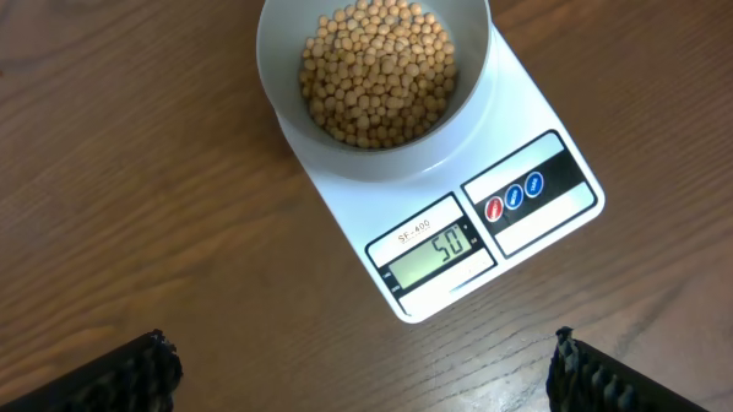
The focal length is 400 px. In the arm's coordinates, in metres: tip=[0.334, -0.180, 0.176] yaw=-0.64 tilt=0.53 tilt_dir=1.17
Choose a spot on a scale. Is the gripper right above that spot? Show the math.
Scale: pixel (369, 207)
Where the gripper would land: (398, 288)
Offset right in the picture ~ -0.019 m
Offset up in the picture ~ 0.052 m
Picture right, in the arm's axes = (cos(yaw), sin(yaw)) = (cos(-0.64), sin(-0.64)) = (0.802, -0.597)
Picture up, in the arm's axes = (-sin(yaw), cos(yaw)) = (0.597, 0.802)
Move = offset right * picture right + offset up * picture up = -0.019 * (0.802, -0.597) + 0.052 * (0.597, 0.802) = (0.016, 0.053) m
Goal = tip + move = (0.334, -0.180) + (0.016, 0.053) = (0.350, -0.127) m
Length of the move = sqrt(0.016**2 + 0.053**2) = 0.055 m
Lined up (within 0.02 m)? 0.055 >= 0.02, so no
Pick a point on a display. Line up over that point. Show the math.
Display: pixel (434, 250)
Where the gripper would land: (398, 288)
Offset right in the picture ~ 0.024 m
Offset up in the picture ~ 0.025 m
Picture right, in the arm's axes = (cos(yaw), sin(yaw)) = (cos(-0.64), sin(-0.64)) = (0.802, -0.597)
Picture up, in the arm's axes = (-sin(yaw), cos(yaw)) = (0.597, 0.802)
Move = offset right * picture right + offset up * picture up = 0.024 * (0.802, -0.597) + 0.025 * (0.597, 0.802) = (0.034, 0.006) m
Goal = tip + move = (0.334, -0.180) + (0.034, 0.006) = (0.368, -0.174) m
Length of the move = sqrt(0.034**2 + 0.006**2) = 0.035 m
Lined up before the move (within 0.02 m)? 0.035 >= 0.02, so no
